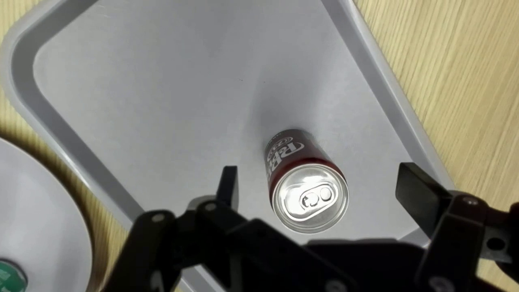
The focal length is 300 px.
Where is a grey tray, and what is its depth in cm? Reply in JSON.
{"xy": [162, 101], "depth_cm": 29.0}
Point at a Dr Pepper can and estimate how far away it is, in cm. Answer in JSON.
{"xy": [307, 181], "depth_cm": 20.4}
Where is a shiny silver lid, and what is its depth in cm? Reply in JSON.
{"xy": [310, 198], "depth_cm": 20.6}
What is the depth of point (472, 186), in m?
0.32
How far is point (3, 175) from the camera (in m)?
0.30
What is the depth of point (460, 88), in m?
0.29
